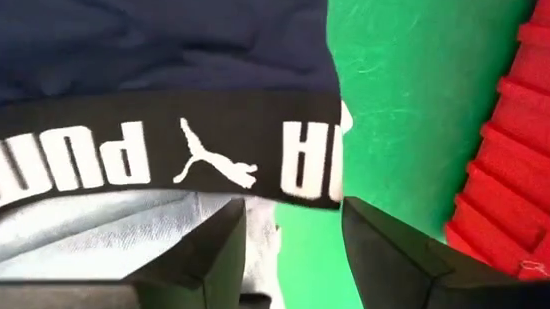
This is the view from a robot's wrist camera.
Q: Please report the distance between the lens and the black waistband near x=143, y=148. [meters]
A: About 0.137m.
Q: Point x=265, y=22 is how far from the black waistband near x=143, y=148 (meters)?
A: About 0.074m.
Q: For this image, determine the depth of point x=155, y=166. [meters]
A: About 0.140m.
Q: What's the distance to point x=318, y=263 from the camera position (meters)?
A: About 0.255m.
